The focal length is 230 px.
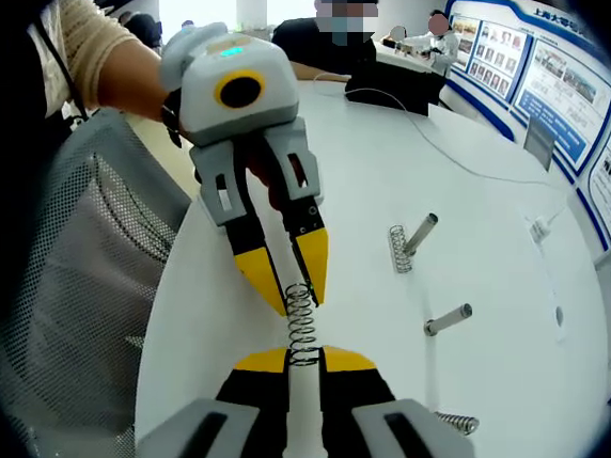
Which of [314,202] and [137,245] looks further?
[137,245]

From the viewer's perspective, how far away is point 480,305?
0.188m

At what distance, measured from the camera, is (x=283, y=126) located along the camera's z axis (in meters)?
0.147

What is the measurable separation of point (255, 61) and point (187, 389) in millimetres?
232

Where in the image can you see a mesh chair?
[77,246]

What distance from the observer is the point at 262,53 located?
88mm

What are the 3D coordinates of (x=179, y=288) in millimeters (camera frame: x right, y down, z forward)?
(-120, 56, 186)

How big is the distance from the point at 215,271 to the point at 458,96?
3.864 meters

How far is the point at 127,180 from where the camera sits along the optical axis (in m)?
0.184

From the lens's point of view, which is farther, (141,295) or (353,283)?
(141,295)

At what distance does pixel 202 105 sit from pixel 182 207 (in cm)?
17.6

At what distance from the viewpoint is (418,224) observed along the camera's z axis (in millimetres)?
251

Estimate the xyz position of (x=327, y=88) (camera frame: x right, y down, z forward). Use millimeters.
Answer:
(59, -386, 527)

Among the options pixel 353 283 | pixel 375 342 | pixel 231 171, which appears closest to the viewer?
pixel 231 171

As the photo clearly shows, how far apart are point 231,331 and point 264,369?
10.9 centimetres

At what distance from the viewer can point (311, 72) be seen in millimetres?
557

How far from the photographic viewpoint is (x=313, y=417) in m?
0.128

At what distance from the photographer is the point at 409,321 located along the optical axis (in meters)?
0.180
